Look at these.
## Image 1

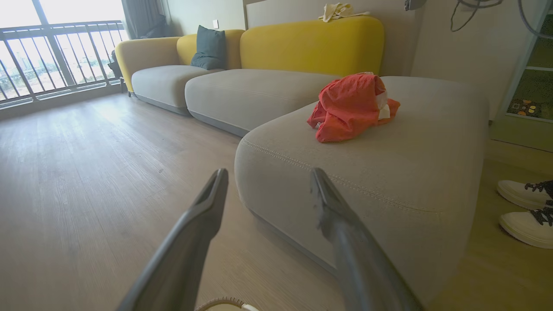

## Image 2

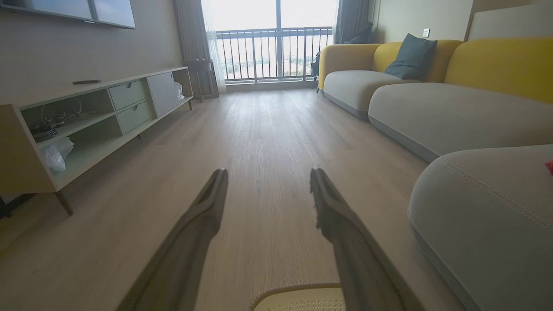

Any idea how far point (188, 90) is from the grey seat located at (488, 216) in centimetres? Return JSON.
{"answer_cm": 260}

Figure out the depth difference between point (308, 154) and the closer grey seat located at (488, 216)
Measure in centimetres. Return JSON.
{"answer_cm": 92}

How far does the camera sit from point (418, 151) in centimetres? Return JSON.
{"answer_cm": 116}

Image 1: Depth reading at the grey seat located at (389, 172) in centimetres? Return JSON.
{"answer_cm": 40}

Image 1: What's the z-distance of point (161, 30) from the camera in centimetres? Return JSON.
{"answer_cm": 281}

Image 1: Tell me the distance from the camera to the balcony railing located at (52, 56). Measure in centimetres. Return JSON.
{"answer_cm": 242}

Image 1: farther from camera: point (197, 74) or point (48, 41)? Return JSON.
{"answer": "point (48, 41)"}

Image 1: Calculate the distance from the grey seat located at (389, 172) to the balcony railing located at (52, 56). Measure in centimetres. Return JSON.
{"answer_cm": 374}

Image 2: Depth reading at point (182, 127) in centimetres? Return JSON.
{"answer_cm": 195}

